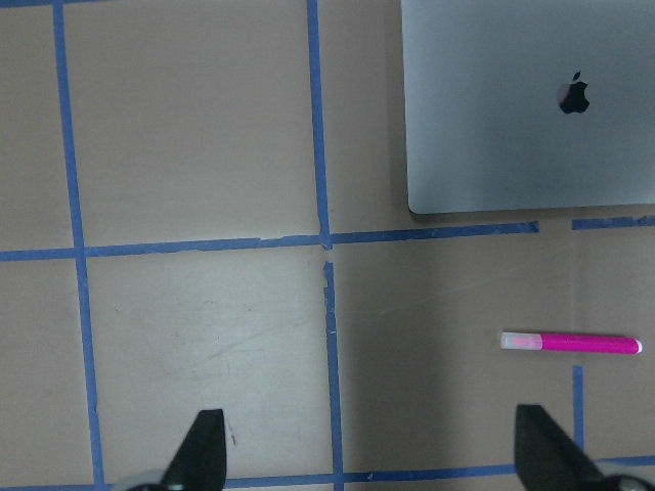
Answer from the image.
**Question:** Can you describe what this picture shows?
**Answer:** A gripper is held over a beige surface marked with a grid of blue tape, where a closed silver laptop and a bright pink marker are lying.

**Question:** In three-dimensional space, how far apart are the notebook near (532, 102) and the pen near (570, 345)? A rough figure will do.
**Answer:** Around 0.23 m

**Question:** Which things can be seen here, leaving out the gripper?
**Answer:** Laptop, pink marker, blue tape lines

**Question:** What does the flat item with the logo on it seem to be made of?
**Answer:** Smooth silver metal

